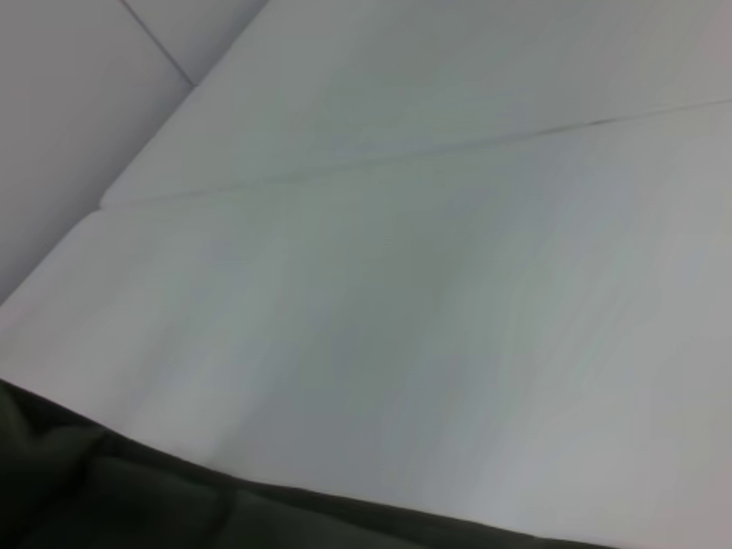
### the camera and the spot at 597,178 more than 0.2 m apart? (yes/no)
Yes.

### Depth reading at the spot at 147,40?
The spot at 147,40 sits about 1.035 m away.

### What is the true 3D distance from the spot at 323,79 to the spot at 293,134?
Roughly 0.075 m.

